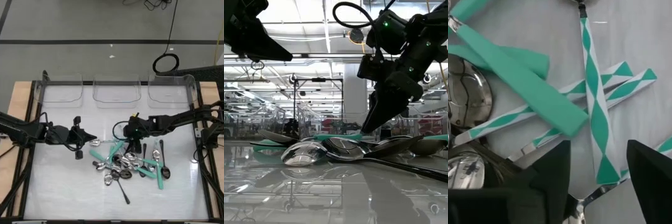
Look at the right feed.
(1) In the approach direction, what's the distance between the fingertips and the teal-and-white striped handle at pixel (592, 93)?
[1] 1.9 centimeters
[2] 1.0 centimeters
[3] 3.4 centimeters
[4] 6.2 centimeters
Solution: 3
